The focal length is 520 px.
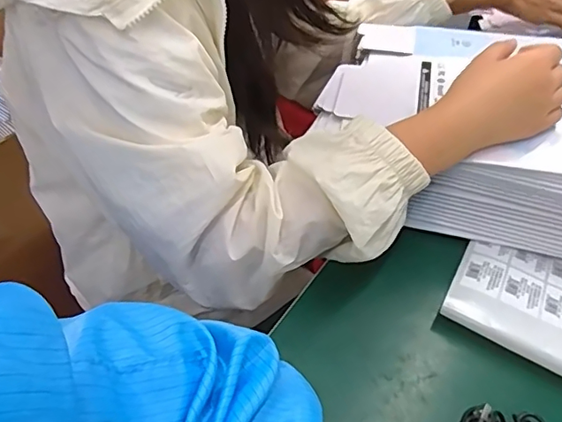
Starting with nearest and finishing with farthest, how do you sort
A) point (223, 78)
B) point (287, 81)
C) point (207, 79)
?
point (207, 79), point (223, 78), point (287, 81)

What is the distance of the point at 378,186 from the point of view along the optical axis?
397mm

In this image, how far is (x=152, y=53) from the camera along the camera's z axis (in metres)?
0.350

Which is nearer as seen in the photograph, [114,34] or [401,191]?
[114,34]

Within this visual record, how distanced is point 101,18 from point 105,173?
0.115 metres

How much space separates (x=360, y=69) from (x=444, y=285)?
247mm

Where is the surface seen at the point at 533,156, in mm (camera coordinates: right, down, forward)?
(211, -46, 443)

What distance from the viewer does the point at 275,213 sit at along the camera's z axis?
0.391 m

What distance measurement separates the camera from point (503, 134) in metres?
0.430

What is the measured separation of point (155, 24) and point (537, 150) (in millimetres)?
327

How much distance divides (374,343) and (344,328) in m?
0.026

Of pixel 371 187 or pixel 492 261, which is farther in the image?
pixel 492 261

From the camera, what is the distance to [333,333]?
413 millimetres

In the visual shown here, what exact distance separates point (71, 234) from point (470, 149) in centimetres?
41.4

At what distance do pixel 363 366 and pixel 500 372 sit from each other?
0.339ft

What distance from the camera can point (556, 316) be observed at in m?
0.420

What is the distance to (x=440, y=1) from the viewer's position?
2.080 feet

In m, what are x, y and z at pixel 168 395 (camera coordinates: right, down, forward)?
(-0.057, 0.093, 0.257)

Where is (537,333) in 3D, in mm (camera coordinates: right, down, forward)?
(197, 95, 407)

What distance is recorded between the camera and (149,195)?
0.388 meters

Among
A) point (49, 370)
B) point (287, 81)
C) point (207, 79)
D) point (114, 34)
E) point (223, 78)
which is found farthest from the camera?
point (287, 81)

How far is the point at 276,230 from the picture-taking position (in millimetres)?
393

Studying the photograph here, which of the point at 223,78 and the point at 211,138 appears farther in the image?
the point at 223,78
